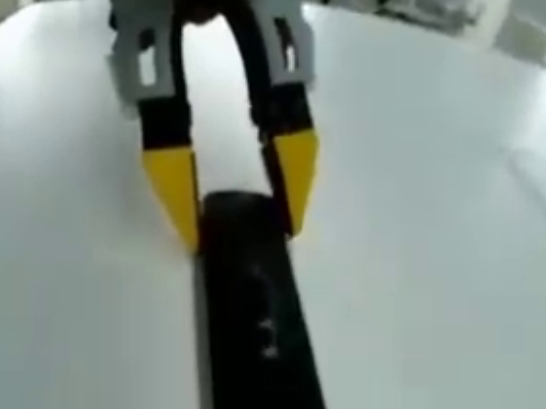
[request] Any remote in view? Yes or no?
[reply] Yes
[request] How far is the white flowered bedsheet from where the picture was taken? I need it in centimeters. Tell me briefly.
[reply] I don't see the white flowered bedsheet anywhere in the frame.
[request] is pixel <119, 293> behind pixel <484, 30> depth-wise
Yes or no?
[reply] No
